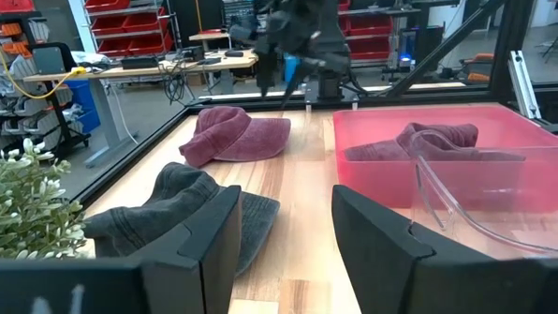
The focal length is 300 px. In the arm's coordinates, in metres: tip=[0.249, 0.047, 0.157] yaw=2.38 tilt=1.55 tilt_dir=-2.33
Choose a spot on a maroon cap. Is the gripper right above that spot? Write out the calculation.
Maroon cap: at (234, 137)
Where the gripper would land: below the picture
Error right in the picture: about -0.069 m
Error up in the picture: about 0.406 m
Picture right, in the arm's axes = (cos(yaw), sin(yaw)) = (cos(2.38), sin(2.38)) = (-0.724, 0.690)
Picture up, in the arm's axes = (-sin(yaw), cos(yaw)) = (-0.690, -0.724)
Move = error right * picture right + error up * picture up = -0.069 * (-0.724, 0.690) + 0.406 * (-0.690, -0.724) = (-0.230, -0.342) m
Goal = tip + move = (0.249, 0.047) + (-0.230, -0.342) = (0.019, -0.295) m
Length of the move = sqrt((-0.230)^2 + (-0.342)^2) = 0.412 m
Lined up (within 0.02 m)? 0.412 >= 0.02, so no
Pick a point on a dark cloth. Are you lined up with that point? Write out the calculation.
Dark cloth: at (122, 229)
Where the gripper would land: below the picture
Error right in the picture: about -0.154 m
Error up in the picture: about 0.144 m
Picture right, in the arm's axes = (cos(yaw), sin(yaw)) = (cos(2.38), sin(2.38)) = (-0.724, 0.690)
Picture up, in the arm's axes = (-sin(yaw), cos(yaw)) = (-0.690, -0.724)
Move = error right * picture right + error up * picture up = -0.154 * (-0.724, 0.690) + 0.144 * (-0.690, -0.724) = (0.012, -0.211) m
Goal = tip + move = (0.249, 0.047) + (0.012, -0.211) = (0.261, -0.164) m
Length of the move = sqrt(0.012^2 + (-0.211)^2) = 0.211 m
Lined up (within 0.02 m)? 0.211 >= 0.02, so no
